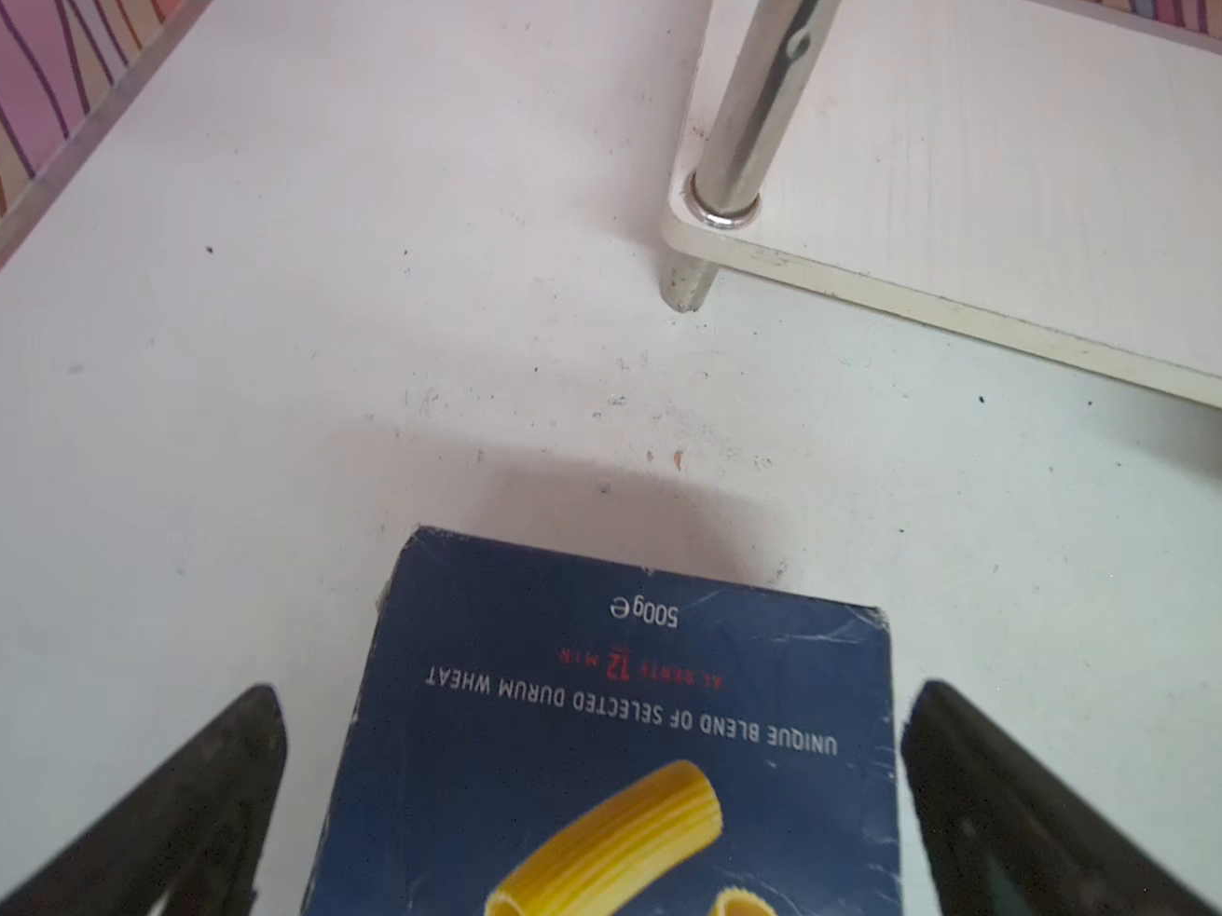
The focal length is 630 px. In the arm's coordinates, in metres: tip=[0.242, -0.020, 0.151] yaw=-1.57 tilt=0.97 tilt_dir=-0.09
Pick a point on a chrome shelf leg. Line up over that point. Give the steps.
Chrome shelf leg: pixel (764, 62)
Going straight down, the gripper lands at: (545, 732)
Error right in the picture ≈ 0.056 m
Error up in the picture ≈ 0.165 m
Picture right, in the arm's axes = (cos(yaw), sin(yaw)) = (cos(-1.57), sin(-1.57)) = (0.001, -1.000)
Picture up, in the arm's axes = (-sin(yaw), cos(yaw)) = (1.000, 0.001)
Move = error right × picture right + error up × picture up = 0.056 × (0.001, -1.000) + 0.165 × (1.000, 0.001) = (0.165, -0.056) m
New position = tip + move = (0.242, -0.020) + (0.165, -0.056) = (0.407, -0.076) m
Distance to move = √(0.165² + (-0.056)²) = 0.174 m
Lined up before the move (within 0.02 m)? 0.174 ≥ 0.02, so no
